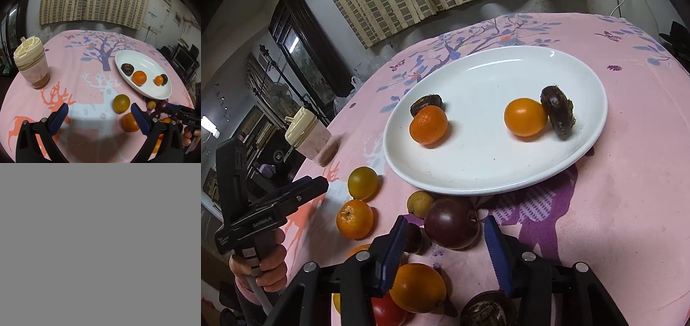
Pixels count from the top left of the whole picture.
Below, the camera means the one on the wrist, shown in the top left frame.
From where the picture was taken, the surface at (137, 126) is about 116 mm away.
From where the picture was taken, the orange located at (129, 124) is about 121 mm away.
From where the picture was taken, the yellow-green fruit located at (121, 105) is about 143 mm away.
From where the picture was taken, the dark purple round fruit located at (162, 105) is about 151 mm away.
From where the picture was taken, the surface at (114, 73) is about 238 mm away.
